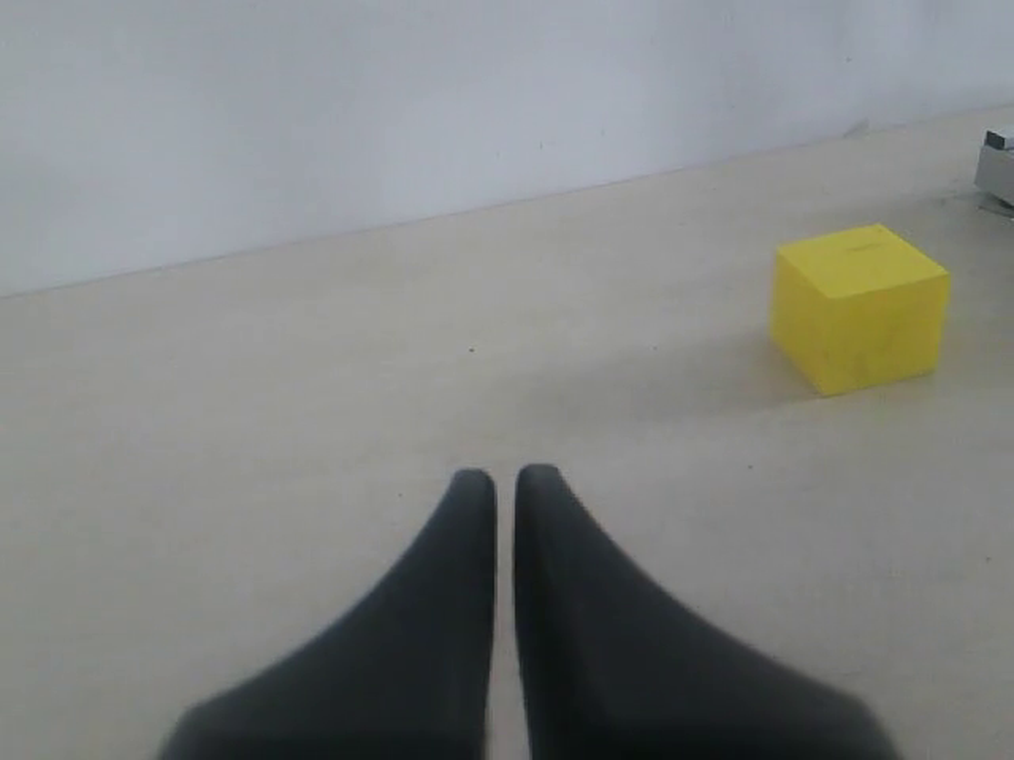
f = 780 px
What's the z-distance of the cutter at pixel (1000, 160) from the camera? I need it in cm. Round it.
The camera is 53 cm from the cutter at pixel (1000, 160).
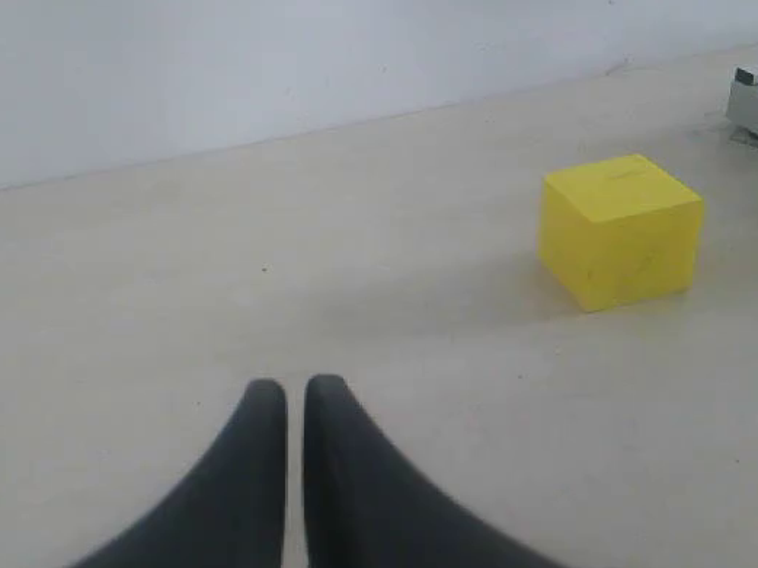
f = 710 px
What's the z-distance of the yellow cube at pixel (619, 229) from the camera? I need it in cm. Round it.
The camera is 37 cm from the yellow cube at pixel (619, 229).
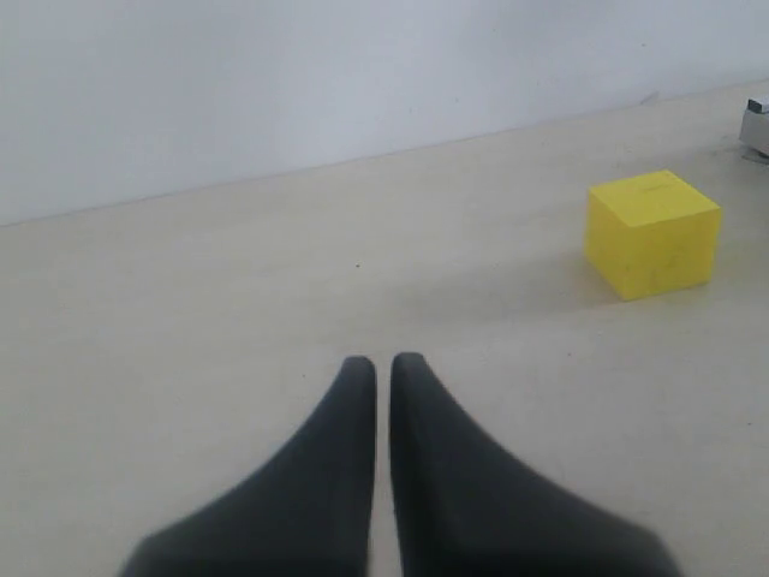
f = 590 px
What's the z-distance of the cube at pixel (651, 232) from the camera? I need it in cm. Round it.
The camera is 37 cm from the cube at pixel (651, 232).
